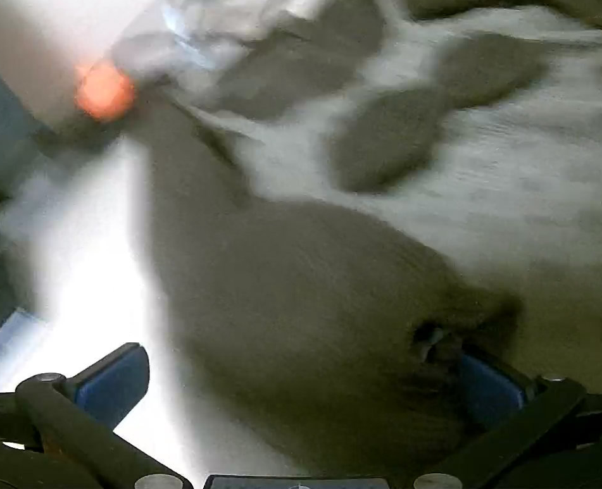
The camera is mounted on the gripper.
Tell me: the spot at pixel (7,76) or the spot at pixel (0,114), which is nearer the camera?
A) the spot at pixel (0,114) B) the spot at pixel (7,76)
A
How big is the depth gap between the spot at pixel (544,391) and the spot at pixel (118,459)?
22 mm.
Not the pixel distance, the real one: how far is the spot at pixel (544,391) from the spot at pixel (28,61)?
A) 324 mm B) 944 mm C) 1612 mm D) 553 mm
D
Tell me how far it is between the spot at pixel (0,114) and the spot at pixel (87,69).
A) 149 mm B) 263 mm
A
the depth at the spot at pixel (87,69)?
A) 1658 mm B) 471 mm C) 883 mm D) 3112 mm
B
